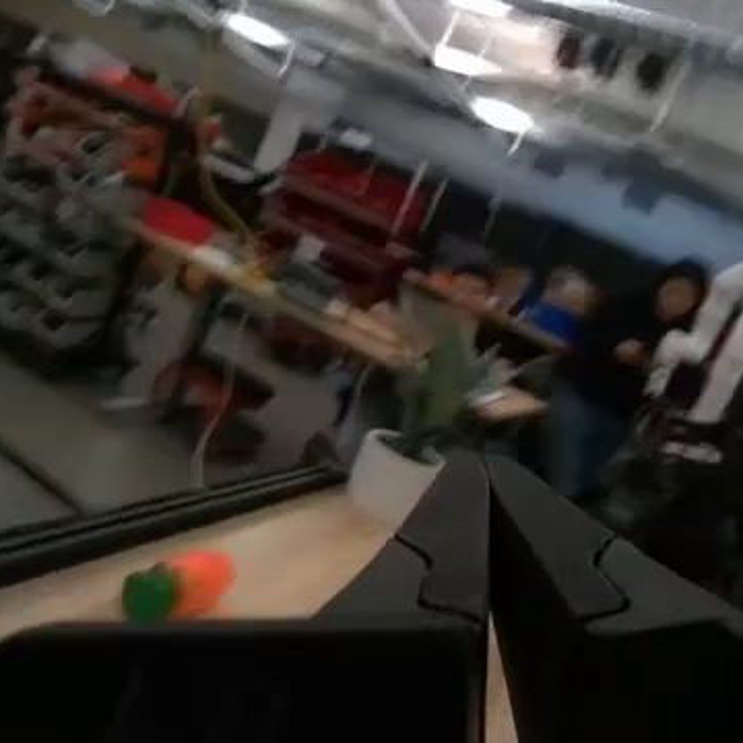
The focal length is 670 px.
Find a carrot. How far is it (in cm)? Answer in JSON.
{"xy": [178, 585], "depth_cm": 42.1}
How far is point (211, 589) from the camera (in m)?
0.443
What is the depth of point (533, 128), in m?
4.491
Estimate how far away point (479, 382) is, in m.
0.756
